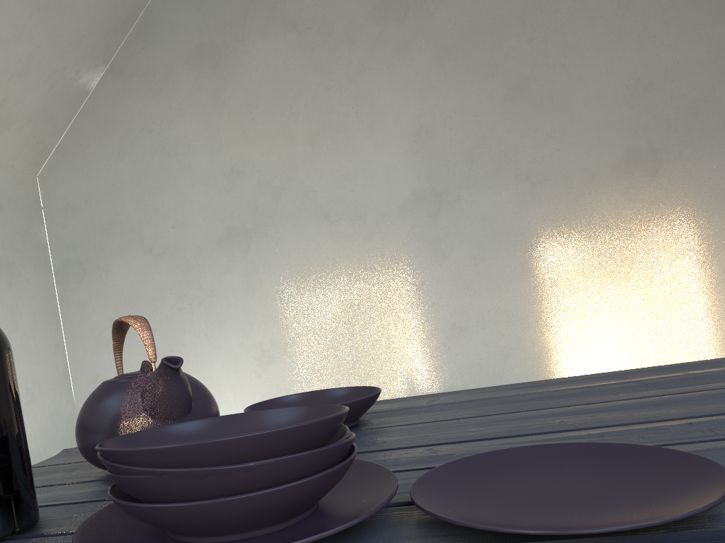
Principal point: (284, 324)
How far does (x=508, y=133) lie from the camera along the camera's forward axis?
12.8 feet

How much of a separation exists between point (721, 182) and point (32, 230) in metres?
4.49

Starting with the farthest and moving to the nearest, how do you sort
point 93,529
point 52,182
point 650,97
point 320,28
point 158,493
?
point 52,182 → point 320,28 → point 650,97 → point 93,529 → point 158,493

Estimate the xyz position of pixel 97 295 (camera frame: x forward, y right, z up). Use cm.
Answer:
(457, -139, 21)

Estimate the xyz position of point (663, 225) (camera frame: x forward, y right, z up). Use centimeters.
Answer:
(374, 229, 60)

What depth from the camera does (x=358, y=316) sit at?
4159mm

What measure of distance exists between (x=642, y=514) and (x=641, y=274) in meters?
3.90

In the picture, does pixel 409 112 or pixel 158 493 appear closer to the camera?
pixel 158 493

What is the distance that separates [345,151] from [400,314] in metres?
1.15

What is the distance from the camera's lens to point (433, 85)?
4.00 m

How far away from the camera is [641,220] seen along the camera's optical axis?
376cm

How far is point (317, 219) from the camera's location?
4.20 m

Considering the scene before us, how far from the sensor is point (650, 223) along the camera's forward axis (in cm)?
375

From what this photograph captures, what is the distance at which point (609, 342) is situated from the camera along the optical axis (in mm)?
3829

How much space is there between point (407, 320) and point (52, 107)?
2836 millimetres

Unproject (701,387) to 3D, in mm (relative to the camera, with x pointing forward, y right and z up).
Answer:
(871, 584, -88)

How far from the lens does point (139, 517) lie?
1.64ft

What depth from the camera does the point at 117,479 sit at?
506 millimetres

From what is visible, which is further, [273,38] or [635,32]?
[273,38]

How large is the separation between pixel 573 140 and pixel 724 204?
93cm

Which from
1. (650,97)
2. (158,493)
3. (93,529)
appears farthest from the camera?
(650,97)

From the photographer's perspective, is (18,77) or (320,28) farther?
(320,28)

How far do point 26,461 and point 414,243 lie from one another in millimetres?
3633
